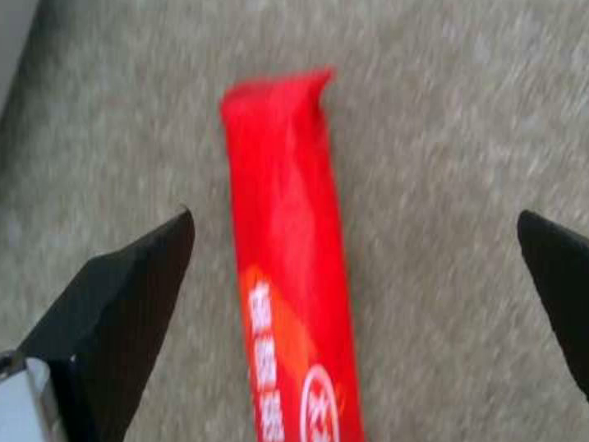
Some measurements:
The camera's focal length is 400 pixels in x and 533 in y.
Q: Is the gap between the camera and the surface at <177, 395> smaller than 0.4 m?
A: yes
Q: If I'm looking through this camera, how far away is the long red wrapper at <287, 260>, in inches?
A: 6.1
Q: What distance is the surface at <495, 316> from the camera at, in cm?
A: 17.7
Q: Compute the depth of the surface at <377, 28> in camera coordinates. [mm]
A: 199
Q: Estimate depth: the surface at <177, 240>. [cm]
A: 11.6
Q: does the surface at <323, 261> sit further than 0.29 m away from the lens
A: no
